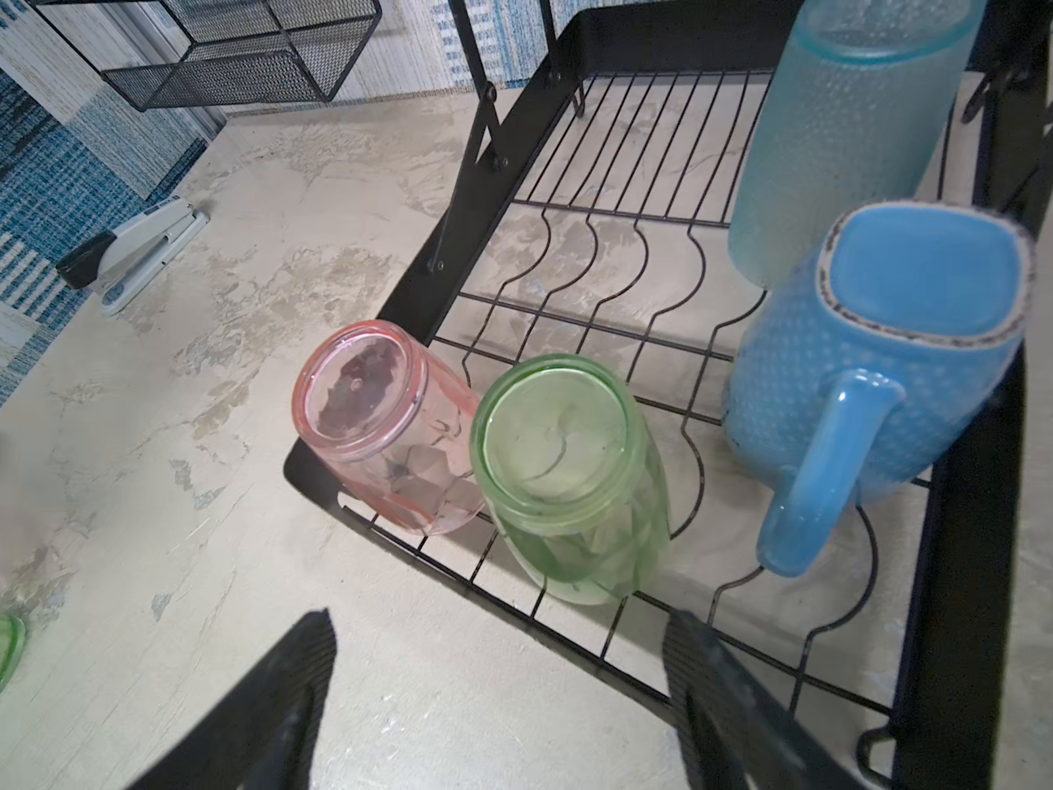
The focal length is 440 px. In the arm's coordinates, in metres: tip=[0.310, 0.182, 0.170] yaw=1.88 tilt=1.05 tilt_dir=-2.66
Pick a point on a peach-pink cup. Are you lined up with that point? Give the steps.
Peach-pink cup: pixel (380, 425)
Spot straight below the gripper: (591, 671)
Error right in the image ~ -0.063 m
Error up in the image ~ 0.078 m
Image right, in the arm's axes = (cos(yaw), sin(yaw)) = (cos(1.88), sin(1.88)) = (-0.304, 0.953)
Image up, in the arm's axes = (-sin(yaw), cos(yaw)) = (-0.953, -0.304)
Move = error right * image right + error up * image up = -0.063 * (-0.304, 0.953) + 0.078 * (-0.953, -0.304) = (-0.055, -0.084) m
Target = tip + move = (0.310, 0.182) + (-0.055, -0.084) = (0.255, 0.098) m
Distance to move = sqrt((-0.055)**2 + (-0.084)**2) = 0.100 m
Lined up (within 0.02 m)? 0.100 >= 0.02, so no
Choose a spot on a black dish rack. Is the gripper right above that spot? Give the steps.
Black dish rack: pixel (968, 547)
Spot straight below the gripper: (591, 671)
Error right in the image ~ 0.147 m
Error up in the image ~ 0.034 m
Image right, in the arm's axes = (cos(yaw), sin(yaw)) = (cos(1.88), sin(1.88)) = (-0.304, 0.953)
Image up, in the arm's axes = (-sin(yaw), cos(yaw)) = (-0.953, -0.304)
Move = error right * image right + error up * image up = 0.147 * (-0.304, 0.953) + 0.034 * (-0.953, -0.304) = (-0.077, 0.130) m
Target = tip + move = (0.310, 0.182) + (-0.077, 0.130) = (0.233, 0.312) m
Distance to move = sqrt((-0.077)**2 + 0.130**2) = 0.151 m
Lined up (within 0.02 m)? 0.151 >= 0.02, so no
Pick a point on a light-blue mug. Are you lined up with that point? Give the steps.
Light-blue mug: pixel (886, 356)
Spot straight below the gripper: (591, 671)
Error right in the image ~ 0.108 m
Error up in the image ~ 0.069 m
Image right, in the arm's axes = (cos(yaw), sin(yaw)) = (cos(1.88), sin(1.88)) = (-0.304, 0.953)
Image up, in the arm's axes = (-sin(yaw), cos(yaw)) = (-0.953, -0.304)
Move = error right * image right + error up * image up = 0.108 * (-0.304, 0.953) + 0.069 * (-0.953, -0.304) = (-0.099, 0.082) m
Target = tip + move = (0.310, 0.182) + (-0.099, 0.082) = (0.211, 0.264) m
Distance to move = sqrt((-0.099)**2 + 0.082**2) = 0.129 m
Lined up (within 0.02 m)? 0.129 >= 0.02, so no
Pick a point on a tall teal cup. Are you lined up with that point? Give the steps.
Tall teal cup: pixel (844, 115)
Spot straight below the gripper: (591, 671)
Error right in the image ~ 0.135 m
Error up in the image ~ 0.174 m
Image right, in the arm's axes = (cos(yaw), sin(yaw)) = (cos(1.88), sin(1.88)) = (-0.304, 0.953)
Image up, in the arm's axes = (-sin(yaw), cos(yaw)) = (-0.953, -0.304)
Move = error right * image right + error up * image up = 0.135 * (-0.304, 0.953) + 0.174 * (-0.953, -0.304) = (-0.207, 0.076) m
Target = tip + move = (0.310, 0.182) + (-0.207, 0.076) = (0.103, 0.258) m
Distance to move = sqrt((-0.207)**2 + 0.076**2) = 0.221 m
Lined up (within 0.02 m)? 0.221 >= 0.02, so no
